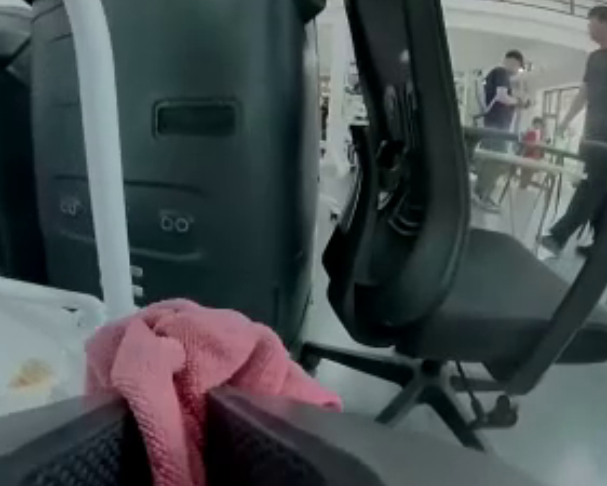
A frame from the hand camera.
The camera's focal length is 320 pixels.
Input: What's the depth of point (33, 87) in this frame?
a) 0.723 m
b) 0.432 m
c) 0.155 m
d) 0.259 m
Output: b) 0.432 m
Input: Straight-line distance, the towel seen at (173, 385) to point (309, 353)?
a) 0.922 m
b) 0.438 m
c) 1.942 m
Output: a) 0.922 m
Input: Which has the larger depth value, point (478, 260) or the towel seen at (173, 385)?
a) point (478, 260)
b) the towel seen at (173, 385)
Output: a) point (478, 260)
Input: So which is further, point (126, 18) or point (309, 353)?
a) point (126, 18)
b) point (309, 353)
Output: b) point (309, 353)
Input: What's the distance to point (290, 76) from the camera position?
a) 0.663 m
b) 0.469 m
Output: b) 0.469 m
Input: Point (178, 154) is it farther from camera than point (124, 420)?
a) Yes
b) No
Output: a) Yes
